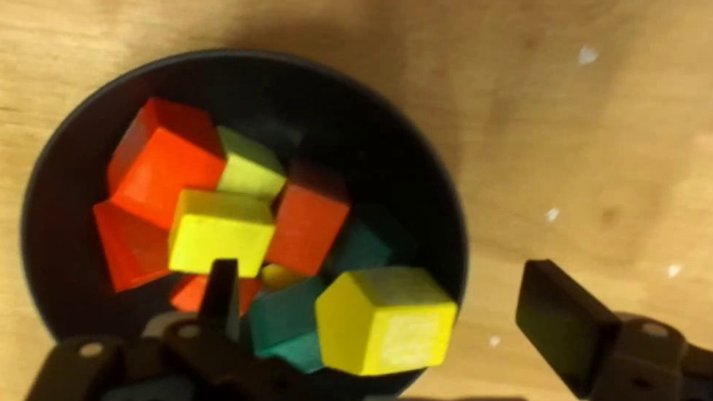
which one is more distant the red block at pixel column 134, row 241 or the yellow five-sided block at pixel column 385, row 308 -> The red block.
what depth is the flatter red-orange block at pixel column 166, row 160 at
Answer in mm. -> 208 mm.
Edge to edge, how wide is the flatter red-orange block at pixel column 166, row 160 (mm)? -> 44 mm.
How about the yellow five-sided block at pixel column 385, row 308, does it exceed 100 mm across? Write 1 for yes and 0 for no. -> 0
